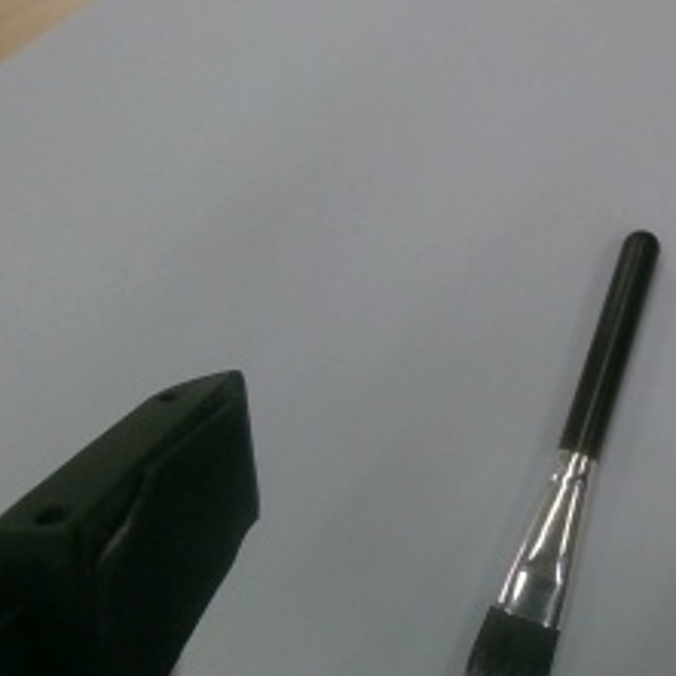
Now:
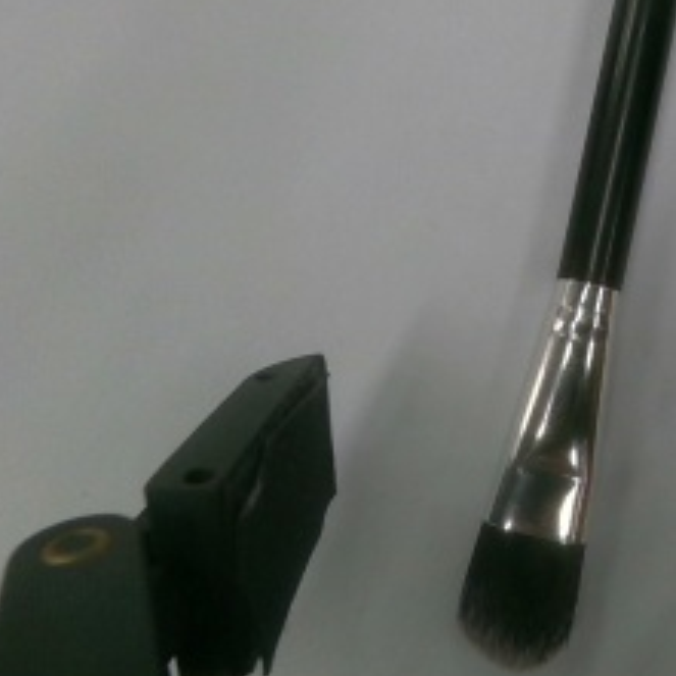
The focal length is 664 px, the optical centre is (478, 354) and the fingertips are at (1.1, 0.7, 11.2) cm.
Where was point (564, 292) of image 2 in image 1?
[560, 457]
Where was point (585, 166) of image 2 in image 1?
[583, 378]
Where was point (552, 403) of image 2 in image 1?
[546, 529]
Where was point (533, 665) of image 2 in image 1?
out of view
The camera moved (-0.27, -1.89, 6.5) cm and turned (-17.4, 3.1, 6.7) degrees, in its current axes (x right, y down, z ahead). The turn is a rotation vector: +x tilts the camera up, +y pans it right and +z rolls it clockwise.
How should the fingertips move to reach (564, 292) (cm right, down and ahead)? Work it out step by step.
Match in image 1: (560, 457)
Lens distortion: small
Corrected for the turn = (560, 457) rotated by (17.4, -3.1, -6.7) degrees = (523, 246)
Disparity in y = 246 - 292 = -46 px
Pixels from centre = 246 - 354 = -108 px
Depth = (focal length · move down - pixels from centre · move ahead) / disparity = (664 · (-1.89) - (-108) · 6.5) / (-46) = (-1254.96 - (-702)) / (-46) = -552.96 / (-46) = 12.0 cm
Right of the camera = (x - centre x) · depth / focal length = (564 - 478) · 12.0 / 664 = 1.6 cm
Down from the camera = (y - centre y) · depth / focal length = (292 - 354) · 12.0 / 664 = -1.1 cm
Offset = (right, down, depth) - fingertips = (1.6, -1.1, 12.0) - (1.1, 0.7, 11.2) = (0.5, -1.8, 0.8) cm
Between the fingers? maybe
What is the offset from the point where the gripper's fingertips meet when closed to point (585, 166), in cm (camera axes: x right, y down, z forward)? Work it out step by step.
Match in image 1: (583, 378)
Lens distortion: small
Corrected for the turn = (583, 378) rotated by (17.4, -3.1, -6.7) degrees = (540, 162)
Disparity in x = 540 - 585 = -45 px
Pixels from centre = 540 - 478 = 62 px
Depth = (focal length · move right - pixels from centre · move ahead) / disparity = (664 · (-0.27) - 62 · 6.5) / (-45) = (-179.28 - 403) / (-45) = -582.28 / (-45) = 12.9 cm
Right of the camera = (x - centre x) · depth / focal length = (585 - 478) · 12.9 / 664 = 2.1 cm
Down from the camera = (y - centre y) · depth / focal length = (166 - 354) · 12.9 / 664 = -3.7 cm
Offset = (right, down, depth) - fingertips = (2.1, -3.7, 12.9) - (1.1, 0.7, 11.2) = (1.0, -4.4, 1.7) cm
Between the fingers? no
